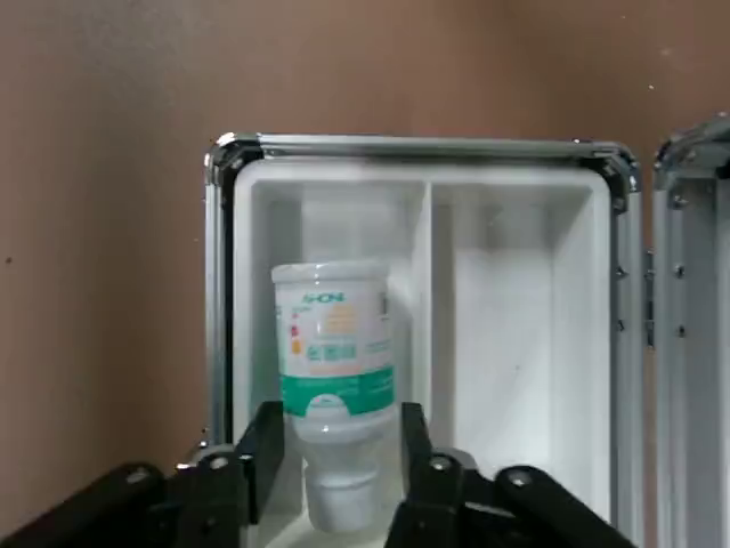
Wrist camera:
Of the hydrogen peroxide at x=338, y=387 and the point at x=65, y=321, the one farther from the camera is the point at x=65, y=321.
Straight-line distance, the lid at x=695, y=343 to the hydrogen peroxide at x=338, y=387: 13.1 centimeters.
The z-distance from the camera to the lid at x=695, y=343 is 16.0 centimeters.
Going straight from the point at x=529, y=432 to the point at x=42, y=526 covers 18.2 centimeters.
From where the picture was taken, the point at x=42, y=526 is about 8.6 centimeters away.
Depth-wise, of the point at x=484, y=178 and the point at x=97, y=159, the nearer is the point at x=484, y=178.
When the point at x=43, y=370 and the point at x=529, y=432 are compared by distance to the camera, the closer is the point at x=529, y=432.
